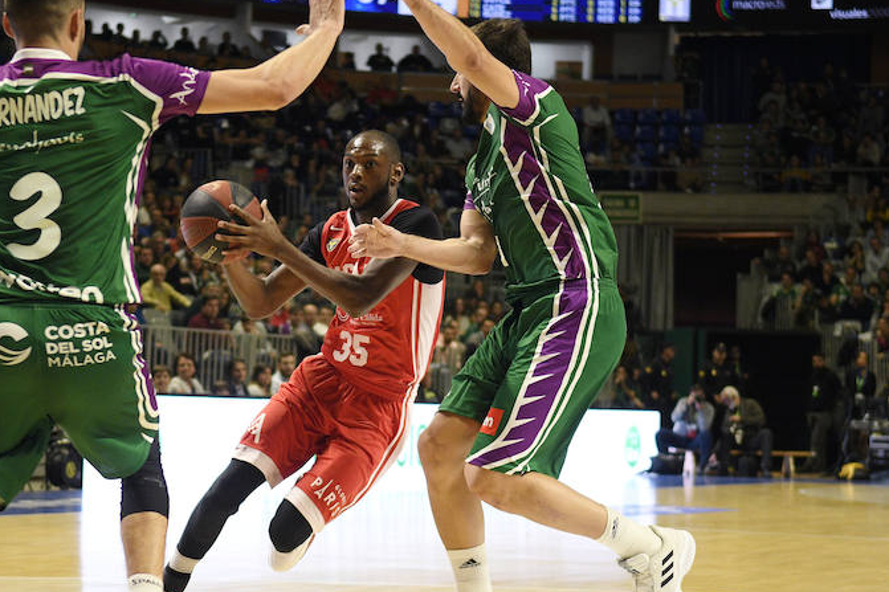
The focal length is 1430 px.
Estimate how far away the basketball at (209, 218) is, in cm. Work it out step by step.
Edge pixels: (220, 179), (220, 262)
Physical span ≈ 28.0 cm
Span in pixels = 262 - 179 = 83 px
Distance = focal length * physical span / span in pixels = 1430 * 28.0 / 83 = 482.4 cm
